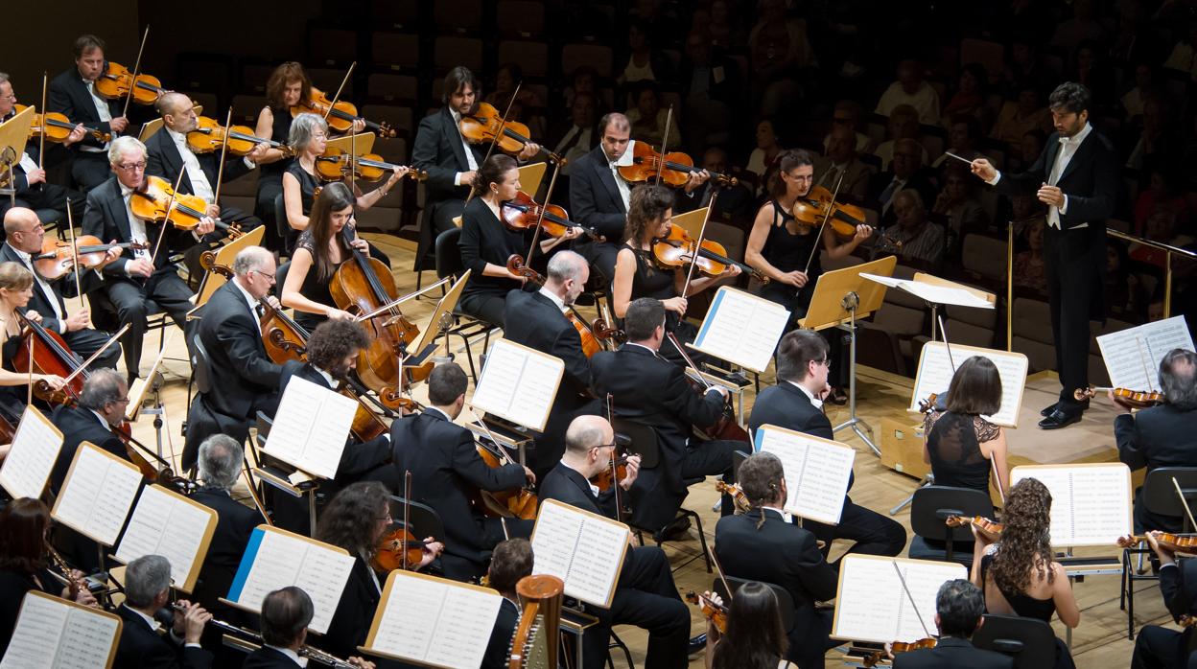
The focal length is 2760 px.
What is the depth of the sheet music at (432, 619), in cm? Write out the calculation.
Opposite edges: (376, 609), (491, 634)
Physical size: about 36.1 cm
Size in pixels = sqrt((491 - 376)^2 + (634 - 609)^2) = 118 px
Depth = focal length * physical size / size in pixels = 2760 * 36.1 / 118 = 844.4 cm
